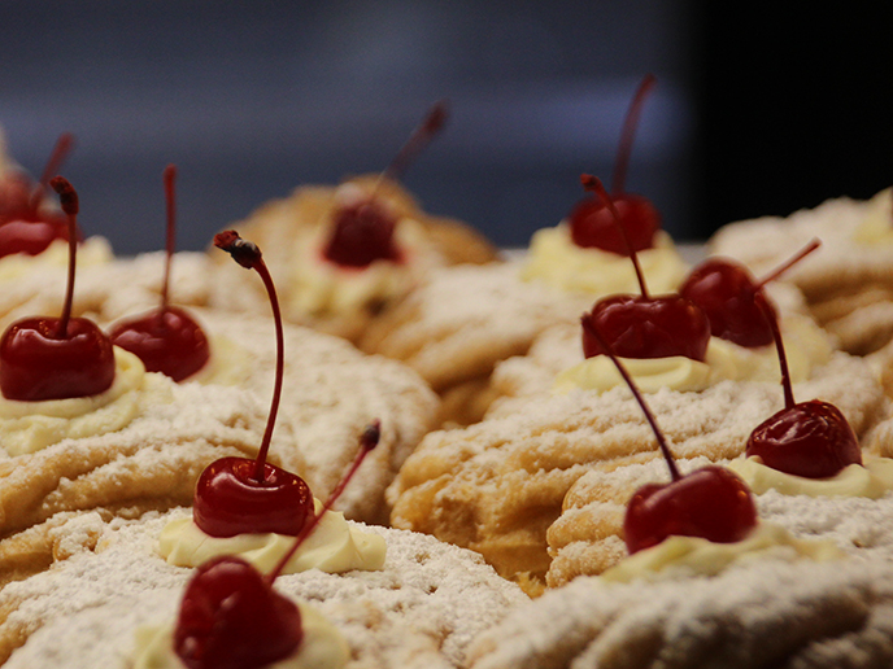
how long the yellow cream filling near (717, 554) in real life 3.4 cm
